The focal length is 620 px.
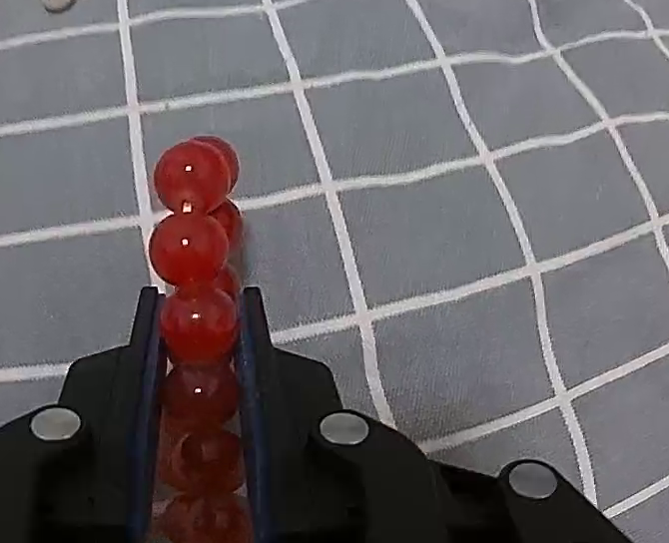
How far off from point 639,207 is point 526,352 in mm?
63

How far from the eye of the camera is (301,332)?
15.2cm

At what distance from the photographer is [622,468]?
5.89 inches

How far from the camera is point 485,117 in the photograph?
0.183 metres

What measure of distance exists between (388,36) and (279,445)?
0.152 meters

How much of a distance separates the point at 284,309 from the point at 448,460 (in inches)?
2.22

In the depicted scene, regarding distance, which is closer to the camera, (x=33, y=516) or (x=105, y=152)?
(x=33, y=516)

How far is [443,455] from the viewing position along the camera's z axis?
0.146 metres

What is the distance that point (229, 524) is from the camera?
107 mm

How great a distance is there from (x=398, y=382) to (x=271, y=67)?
0.101 metres

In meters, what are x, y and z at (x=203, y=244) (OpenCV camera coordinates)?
(-0.024, -0.005, 0.112)

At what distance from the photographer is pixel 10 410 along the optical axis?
13.1 cm

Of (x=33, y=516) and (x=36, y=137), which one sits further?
(x=36, y=137)

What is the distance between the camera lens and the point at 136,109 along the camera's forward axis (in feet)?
0.552

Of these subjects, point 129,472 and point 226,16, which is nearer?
point 129,472

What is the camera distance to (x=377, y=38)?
0.190m

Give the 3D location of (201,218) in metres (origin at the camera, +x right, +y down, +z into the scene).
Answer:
(-0.025, -0.010, 0.116)

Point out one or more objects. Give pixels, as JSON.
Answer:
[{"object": "red bead bracelet", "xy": [196, 242]}]
